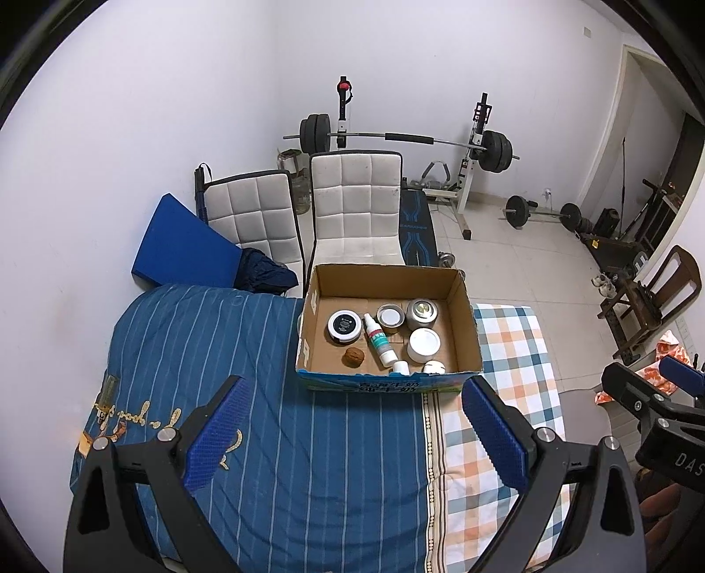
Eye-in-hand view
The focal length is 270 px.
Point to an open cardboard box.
(467, 322)

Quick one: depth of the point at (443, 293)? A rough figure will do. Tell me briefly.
From the viewpoint of this photo, the point at (443, 293) is 62 centimeters away.

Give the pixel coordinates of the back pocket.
There isn't a back pocket in this view.

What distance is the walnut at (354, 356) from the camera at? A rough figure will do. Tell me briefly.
The estimated depth of the walnut at (354, 356) from the camera is 53 centimeters.

